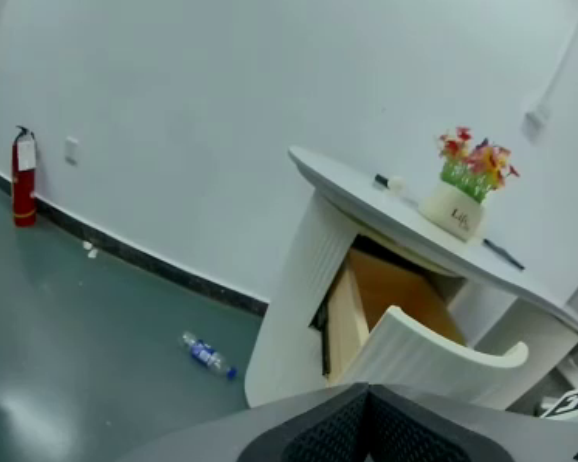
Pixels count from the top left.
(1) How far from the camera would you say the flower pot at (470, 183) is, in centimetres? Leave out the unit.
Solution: 33.7
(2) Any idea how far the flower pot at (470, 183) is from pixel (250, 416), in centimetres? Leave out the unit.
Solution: 45.3
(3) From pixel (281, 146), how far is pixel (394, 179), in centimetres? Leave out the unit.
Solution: 41.3
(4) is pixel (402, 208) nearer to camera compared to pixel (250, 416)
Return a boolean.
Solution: false
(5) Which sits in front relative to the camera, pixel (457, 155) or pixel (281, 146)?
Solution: pixel (457, 155)
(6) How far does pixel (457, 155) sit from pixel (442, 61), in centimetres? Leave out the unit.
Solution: 55.7
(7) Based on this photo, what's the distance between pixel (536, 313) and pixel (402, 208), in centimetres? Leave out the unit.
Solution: 67.1
